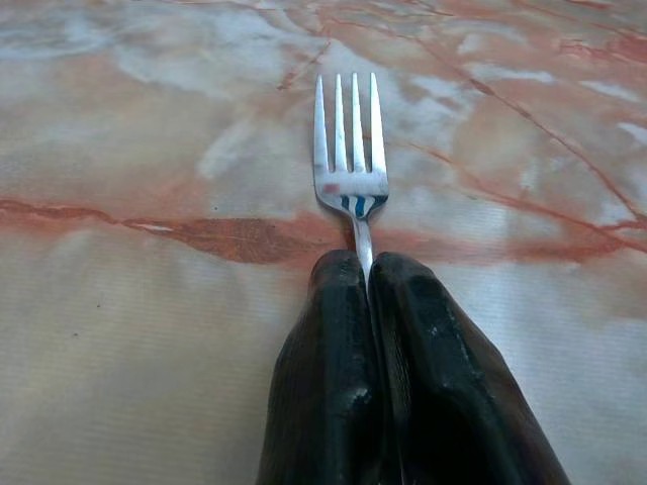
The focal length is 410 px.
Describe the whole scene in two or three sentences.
A shiny metal fork with four tines is held between two black gripper fingers that reach in from the bottom of the view. Behind it is a flat surface with a marble-like pattern in cream, pale grey and pinkish orange, crossed by reddish-brown veins.

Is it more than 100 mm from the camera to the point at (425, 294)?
no

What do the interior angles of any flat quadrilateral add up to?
They add up to 360 degrees.

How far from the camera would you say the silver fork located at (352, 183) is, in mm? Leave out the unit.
130

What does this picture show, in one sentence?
It shows a pair of black gripper fingers holding a metal fork over a marble-patterned surface.

